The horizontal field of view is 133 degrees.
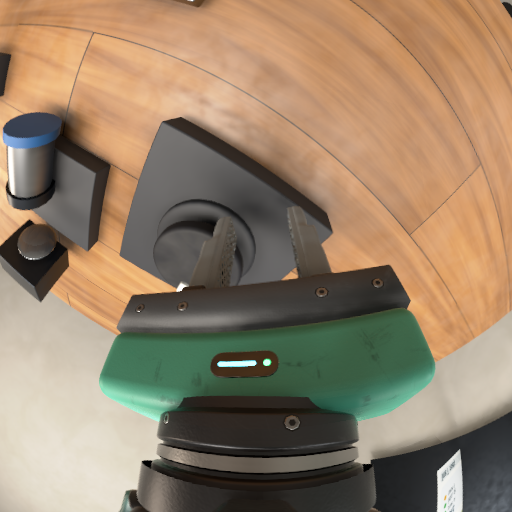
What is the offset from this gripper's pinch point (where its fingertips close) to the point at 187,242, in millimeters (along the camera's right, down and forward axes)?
(-60, 14, 11)

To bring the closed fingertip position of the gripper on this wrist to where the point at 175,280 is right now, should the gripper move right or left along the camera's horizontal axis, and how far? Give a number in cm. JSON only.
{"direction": "left", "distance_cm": 8.3}

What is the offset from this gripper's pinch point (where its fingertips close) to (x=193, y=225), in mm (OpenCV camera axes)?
(-53, 0, 6)

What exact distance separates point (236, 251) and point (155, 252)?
0.07 meters

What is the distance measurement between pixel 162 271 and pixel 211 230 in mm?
72

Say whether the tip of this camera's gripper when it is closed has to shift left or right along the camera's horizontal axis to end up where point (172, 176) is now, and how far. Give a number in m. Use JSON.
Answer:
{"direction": "left", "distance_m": 0.077}

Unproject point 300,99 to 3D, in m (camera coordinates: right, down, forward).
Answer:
(0.039, -0.137, 0.156)

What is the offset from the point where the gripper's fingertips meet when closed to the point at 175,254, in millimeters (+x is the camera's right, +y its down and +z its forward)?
(-74, 23, 21)

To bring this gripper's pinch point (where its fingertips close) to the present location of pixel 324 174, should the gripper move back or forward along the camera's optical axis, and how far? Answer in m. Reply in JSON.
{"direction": "forward", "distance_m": 0.036}

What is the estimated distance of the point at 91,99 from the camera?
0.15m

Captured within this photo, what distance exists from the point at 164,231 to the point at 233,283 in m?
0.08

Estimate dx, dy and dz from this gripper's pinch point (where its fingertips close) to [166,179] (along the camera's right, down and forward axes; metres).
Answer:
(-0.083, -0.043, 0.013)

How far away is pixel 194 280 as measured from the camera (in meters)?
0.11

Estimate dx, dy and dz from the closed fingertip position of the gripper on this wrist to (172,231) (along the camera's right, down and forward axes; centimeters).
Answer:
(-7.2, 0.5, 0.6)

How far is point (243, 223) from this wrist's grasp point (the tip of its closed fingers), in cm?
3.4

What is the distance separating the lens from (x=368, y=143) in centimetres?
17.1

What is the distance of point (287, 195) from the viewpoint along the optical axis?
0.18 metres

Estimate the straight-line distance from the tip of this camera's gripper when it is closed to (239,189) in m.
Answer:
0.04

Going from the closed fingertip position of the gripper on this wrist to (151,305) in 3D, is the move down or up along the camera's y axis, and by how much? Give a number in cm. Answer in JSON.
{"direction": "down", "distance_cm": 4.5}

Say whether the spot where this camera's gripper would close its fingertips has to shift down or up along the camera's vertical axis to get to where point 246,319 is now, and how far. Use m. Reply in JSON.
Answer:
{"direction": "down", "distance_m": 0.045}
